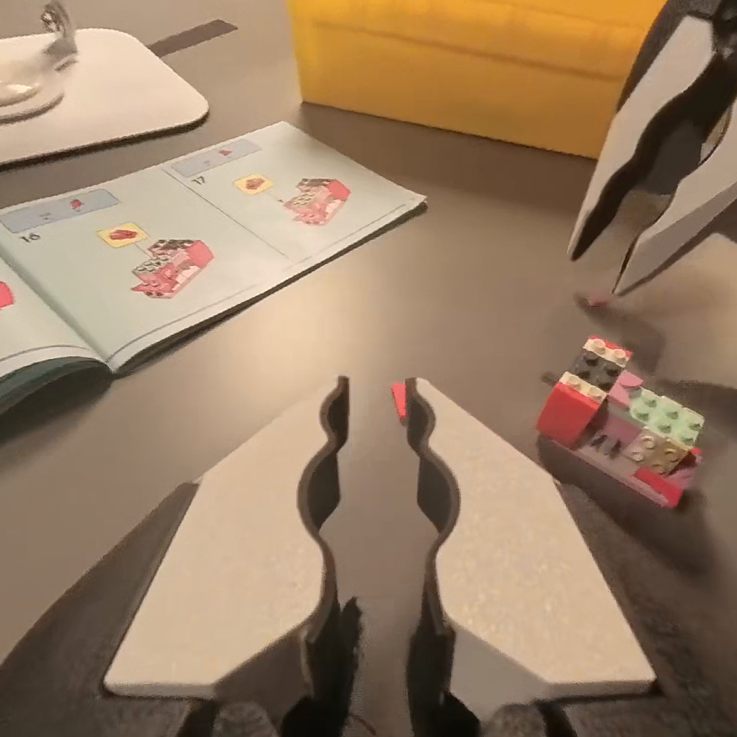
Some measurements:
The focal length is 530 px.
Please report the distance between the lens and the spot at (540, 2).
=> 316 millimetres
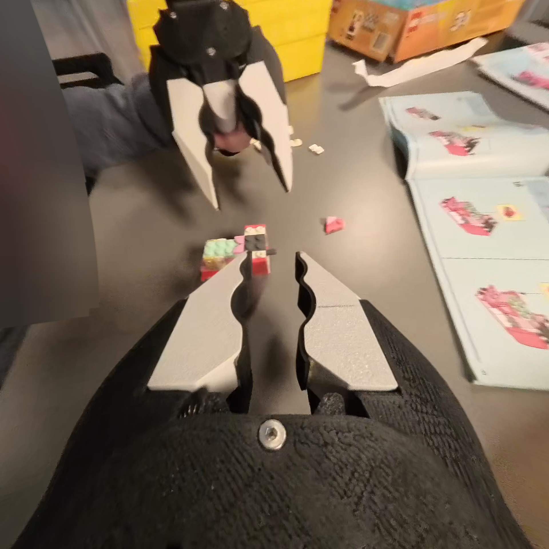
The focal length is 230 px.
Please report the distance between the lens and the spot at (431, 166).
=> 234 millimetres
